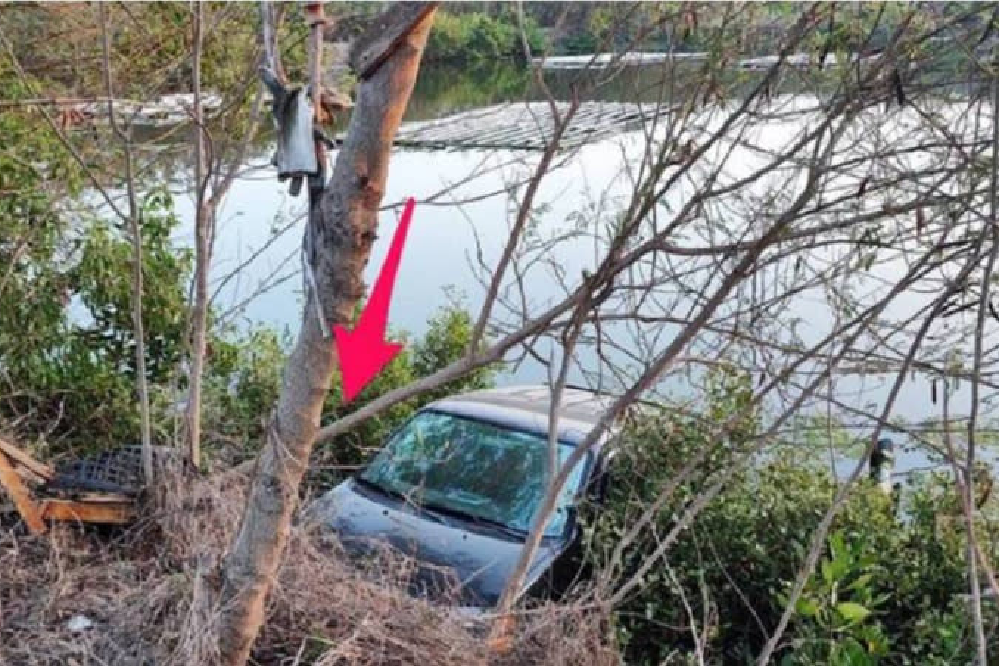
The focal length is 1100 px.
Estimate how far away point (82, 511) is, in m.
3.740
